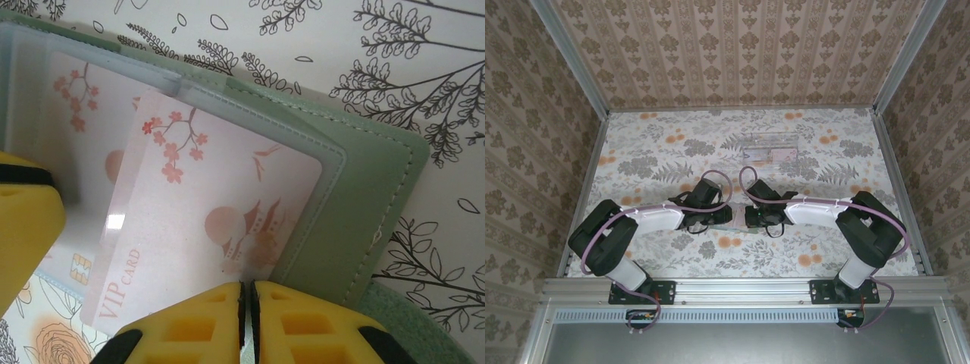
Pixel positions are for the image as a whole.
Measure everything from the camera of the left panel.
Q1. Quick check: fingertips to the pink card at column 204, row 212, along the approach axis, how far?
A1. ~0.4 in

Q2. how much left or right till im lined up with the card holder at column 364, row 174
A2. right 1.2 in

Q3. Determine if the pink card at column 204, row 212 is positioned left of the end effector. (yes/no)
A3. yes

